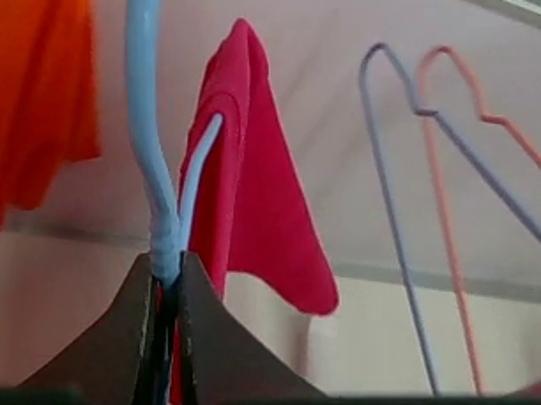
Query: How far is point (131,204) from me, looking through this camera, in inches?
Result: 25.6 inches
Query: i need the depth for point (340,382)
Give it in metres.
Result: 0.711 metres
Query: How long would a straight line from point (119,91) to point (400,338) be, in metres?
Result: 0.427 metres
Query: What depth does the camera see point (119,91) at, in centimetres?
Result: 52.4 centimetres
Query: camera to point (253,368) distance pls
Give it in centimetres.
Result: 8.6 centimetres
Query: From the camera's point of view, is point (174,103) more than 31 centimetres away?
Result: yes
